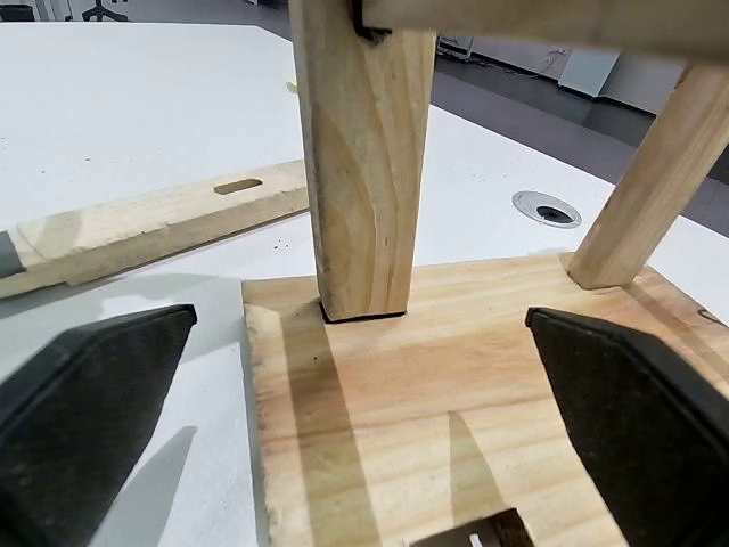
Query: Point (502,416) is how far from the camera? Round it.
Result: 5 inches
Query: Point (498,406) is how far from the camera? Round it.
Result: 5 inches
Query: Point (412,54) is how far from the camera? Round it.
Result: 4 inches
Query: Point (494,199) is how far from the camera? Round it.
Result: 12 inches
